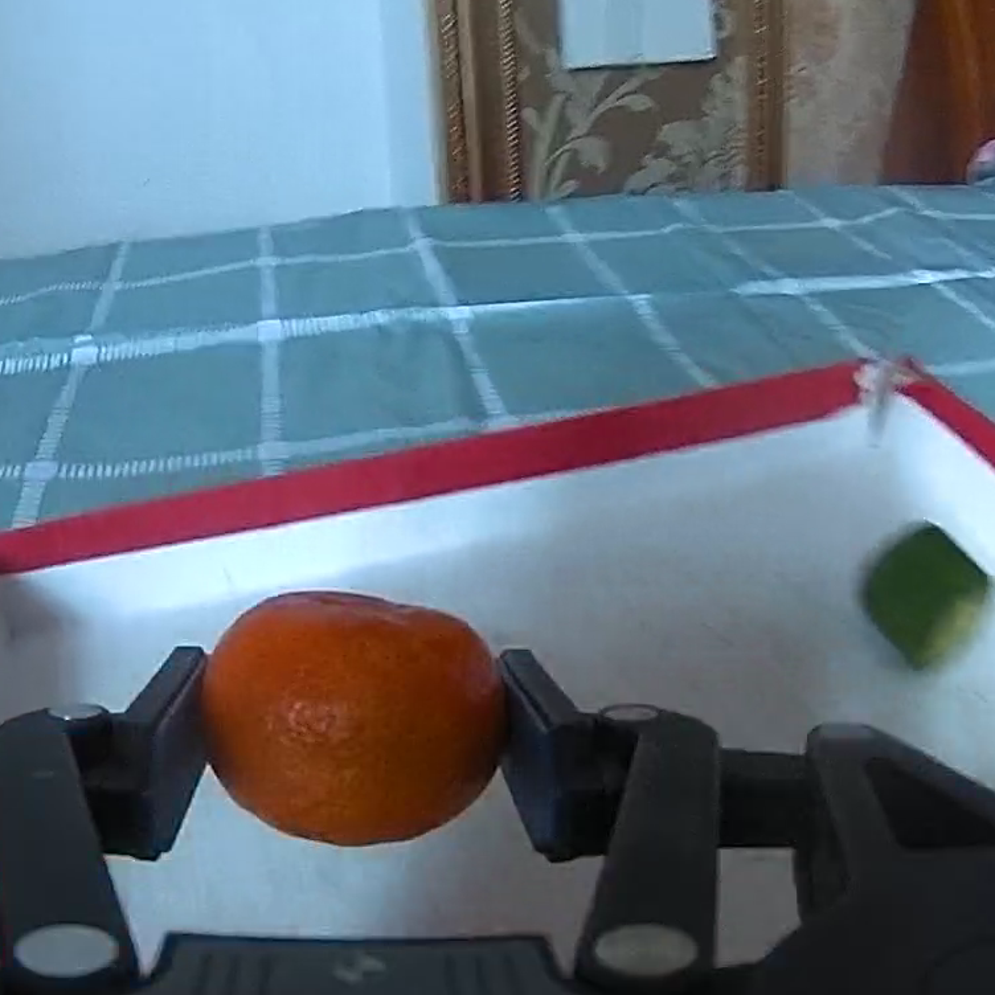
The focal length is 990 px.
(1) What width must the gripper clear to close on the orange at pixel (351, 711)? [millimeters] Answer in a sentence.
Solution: The span of the orange at pixel (351, 711) from edge to edge is 41 millimeters.
